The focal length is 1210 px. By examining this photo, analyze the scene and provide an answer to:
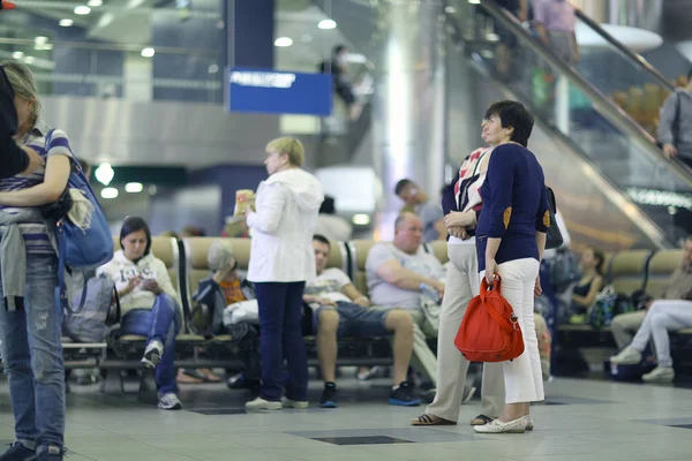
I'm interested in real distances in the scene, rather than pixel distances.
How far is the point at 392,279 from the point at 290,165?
4.43 feet

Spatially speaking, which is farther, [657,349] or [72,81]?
[72,81]

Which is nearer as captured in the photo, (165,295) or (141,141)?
(165,295)

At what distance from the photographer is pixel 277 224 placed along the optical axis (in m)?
7.70

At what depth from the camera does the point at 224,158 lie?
2123 cm

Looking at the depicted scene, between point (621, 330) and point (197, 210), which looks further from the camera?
point (197, 210)

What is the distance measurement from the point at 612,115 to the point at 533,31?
7.88ft

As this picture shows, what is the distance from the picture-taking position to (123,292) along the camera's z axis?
8.25 m

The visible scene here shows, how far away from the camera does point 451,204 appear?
6.93 m

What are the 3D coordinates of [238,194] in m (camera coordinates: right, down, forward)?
(-0.72, -0.24, 8.12)

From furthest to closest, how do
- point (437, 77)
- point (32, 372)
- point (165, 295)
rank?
point (437, 77)
point (165, 295)
point (32, 372)

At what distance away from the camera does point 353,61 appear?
21.5m

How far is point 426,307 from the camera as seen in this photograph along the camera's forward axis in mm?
8703

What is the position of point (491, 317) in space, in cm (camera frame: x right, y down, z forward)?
(74, 44, 616)

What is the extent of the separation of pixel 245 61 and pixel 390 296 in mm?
12332

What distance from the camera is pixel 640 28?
967 inches

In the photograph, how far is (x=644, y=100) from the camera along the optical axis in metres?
14.4

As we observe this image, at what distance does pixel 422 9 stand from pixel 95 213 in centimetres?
1139

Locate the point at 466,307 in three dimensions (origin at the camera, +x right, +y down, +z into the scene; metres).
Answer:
(0.67, 0.42, 6.71)

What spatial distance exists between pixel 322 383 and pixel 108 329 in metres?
2.82

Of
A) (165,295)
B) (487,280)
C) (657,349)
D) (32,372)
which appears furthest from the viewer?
(657,349)

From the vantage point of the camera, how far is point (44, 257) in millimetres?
4781

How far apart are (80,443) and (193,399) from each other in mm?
2797
